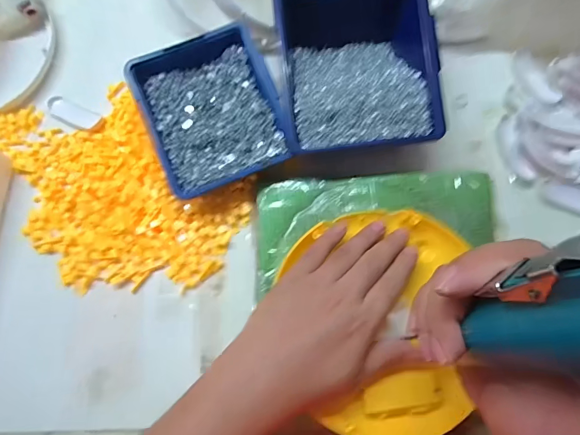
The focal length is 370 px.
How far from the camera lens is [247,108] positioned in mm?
358

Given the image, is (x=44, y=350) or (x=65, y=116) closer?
(x=44, y=350)

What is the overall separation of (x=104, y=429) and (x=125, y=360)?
0.057 meters

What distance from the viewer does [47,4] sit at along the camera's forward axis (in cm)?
41.7

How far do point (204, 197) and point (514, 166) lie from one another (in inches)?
12.30

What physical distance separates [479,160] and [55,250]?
0.436m

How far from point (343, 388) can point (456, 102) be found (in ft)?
1.026

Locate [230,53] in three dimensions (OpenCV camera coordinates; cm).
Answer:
(-5.8, -16.0, 36.5)

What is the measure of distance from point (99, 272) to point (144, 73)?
0.643 ft

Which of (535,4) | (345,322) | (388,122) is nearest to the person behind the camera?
(345,322)

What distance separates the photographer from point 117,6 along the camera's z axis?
455 millimetres

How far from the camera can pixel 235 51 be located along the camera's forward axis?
364 mm

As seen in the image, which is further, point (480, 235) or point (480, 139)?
point (480, 139)

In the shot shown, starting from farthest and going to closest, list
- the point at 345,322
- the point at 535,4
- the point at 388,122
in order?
the point at 535,4
the point at 388,122
the point at 345,322

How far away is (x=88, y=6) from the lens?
0.441 meters

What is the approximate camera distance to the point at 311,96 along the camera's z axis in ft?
1.138

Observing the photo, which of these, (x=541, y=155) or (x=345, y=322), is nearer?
(x=345, y=322)

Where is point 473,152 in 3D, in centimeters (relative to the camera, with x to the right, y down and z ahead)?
(19.4, -6.8, 39.5)

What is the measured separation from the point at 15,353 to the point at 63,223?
0.127 meters

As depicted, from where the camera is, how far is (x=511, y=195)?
38.0 cm

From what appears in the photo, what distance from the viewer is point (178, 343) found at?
344mm

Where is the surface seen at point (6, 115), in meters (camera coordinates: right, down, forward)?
(-0.300, -0.108, 0.397)

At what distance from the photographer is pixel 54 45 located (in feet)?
1.355
